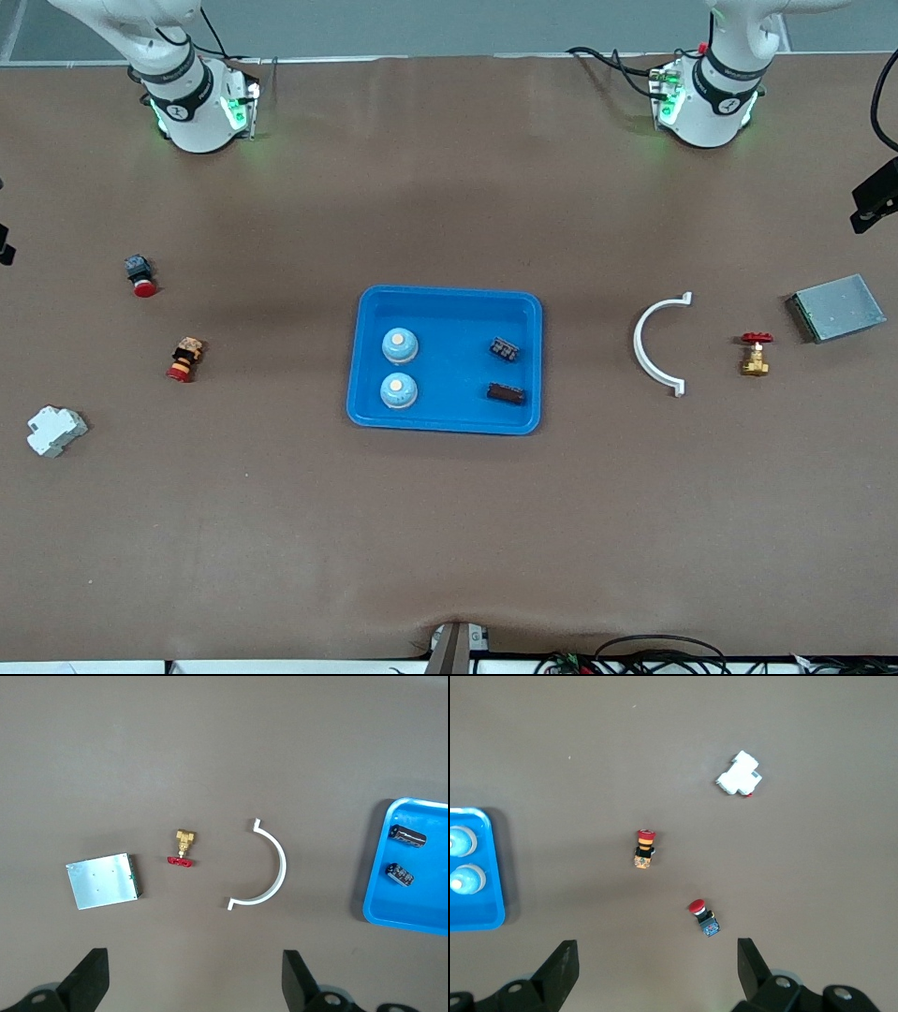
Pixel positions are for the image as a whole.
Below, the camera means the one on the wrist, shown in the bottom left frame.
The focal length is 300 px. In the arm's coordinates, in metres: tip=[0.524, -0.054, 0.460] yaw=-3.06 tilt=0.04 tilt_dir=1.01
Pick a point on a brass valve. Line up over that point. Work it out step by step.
Brass valve: pixel (181, 848)
Going straight down, the gripper lands at: (214, 857)
Gap right in the picture: about -0.063 m
Gap up in the picture: about 0.024 m
Picture right, in the arm's axes = (cos(yaw), sin(yaw)) = (cos(-3.06), sin(-3.06)) = (-0.997, -0.082)
Picture up, in the arm's axes = (-sin(yaw), cos(yaw)) = (0.082, -0.997)
Move = gap right * picture right + gap up * picture up = -0.063 * (-0.997, -0.082) + 0.024 * (0.082, -0.997) = (0.065, -0.019) m
Target = tip + move = (0.524, -0.054) + (0.065, -0.019) = (0.589, -0.073) m
Length of the move = sqrt(0.065^2 + (-0.019)^2) = 0.068 m
Lined up before moving (within 0.02 m)? 0.068 >= 0.02, so no
